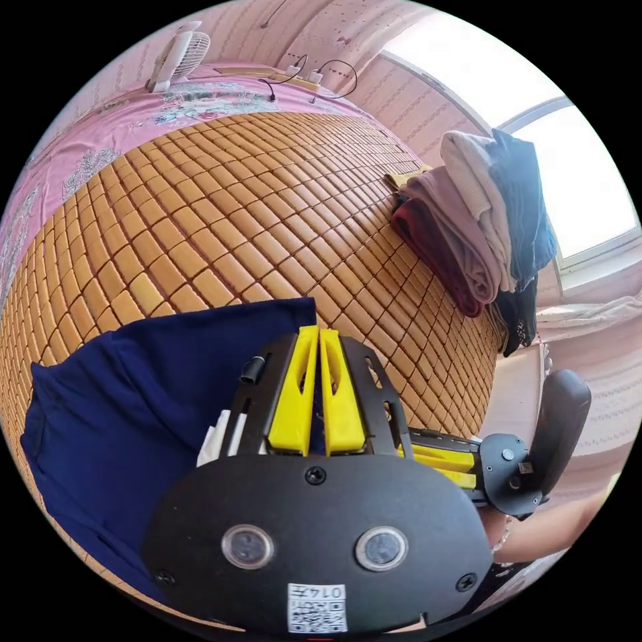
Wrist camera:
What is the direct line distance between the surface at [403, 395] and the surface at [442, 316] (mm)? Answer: 149 millimetres
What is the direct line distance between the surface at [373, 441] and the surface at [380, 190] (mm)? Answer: 356 millimetres
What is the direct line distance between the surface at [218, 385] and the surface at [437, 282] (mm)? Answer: 324 millimetres
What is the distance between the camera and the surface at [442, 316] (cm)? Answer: 25.6 centimetres
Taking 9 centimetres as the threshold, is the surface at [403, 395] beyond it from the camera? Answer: yes
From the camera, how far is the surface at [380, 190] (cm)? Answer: 27.4 centimetres
